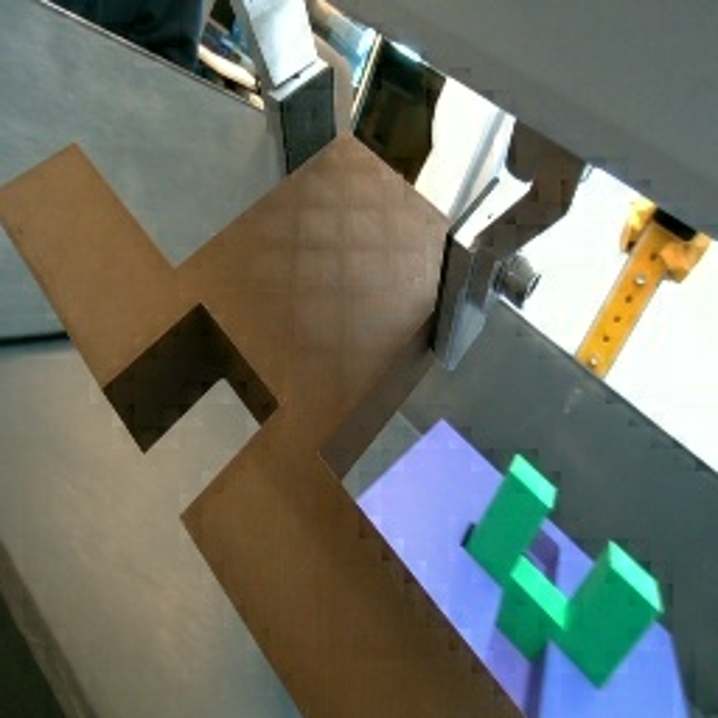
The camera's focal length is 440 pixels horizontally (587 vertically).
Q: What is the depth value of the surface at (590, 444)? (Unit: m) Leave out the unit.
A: 0.45
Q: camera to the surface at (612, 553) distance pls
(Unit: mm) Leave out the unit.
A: 272
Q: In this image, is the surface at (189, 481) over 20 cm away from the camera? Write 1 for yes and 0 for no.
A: 1
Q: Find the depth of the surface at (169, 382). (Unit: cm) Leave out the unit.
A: 12
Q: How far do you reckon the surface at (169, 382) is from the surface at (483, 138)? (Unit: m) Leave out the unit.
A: 0.49
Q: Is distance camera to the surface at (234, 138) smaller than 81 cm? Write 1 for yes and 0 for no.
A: 1
